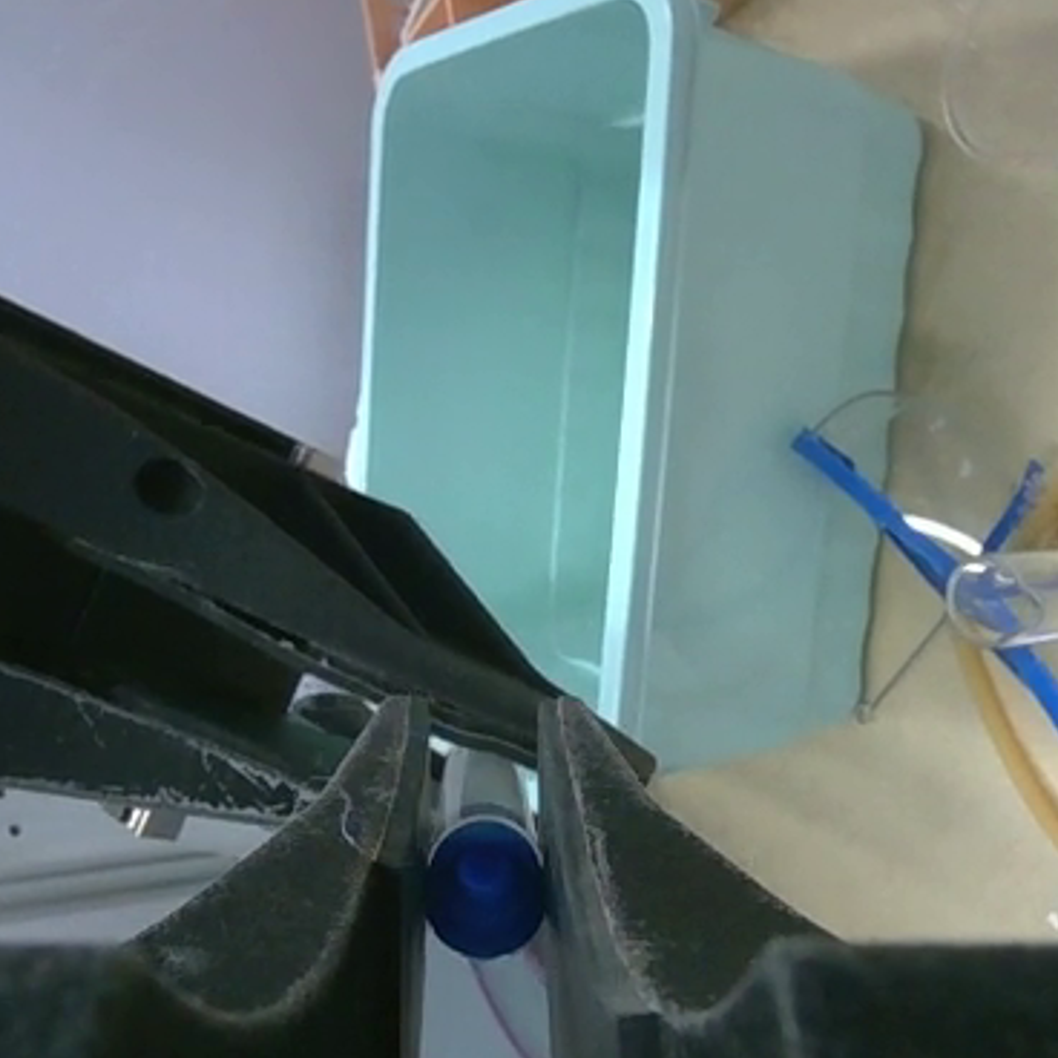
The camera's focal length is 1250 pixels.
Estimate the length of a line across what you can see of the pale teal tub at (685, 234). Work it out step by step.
True size ≈ 22.7 cm
Edges: (366, 334), (884, 387)
Size in pixels = √((884 - 366)² + (387 - 334)²) = 521 px
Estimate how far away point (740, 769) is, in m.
0.578
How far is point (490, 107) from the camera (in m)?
0.543
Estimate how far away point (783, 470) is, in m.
0.448
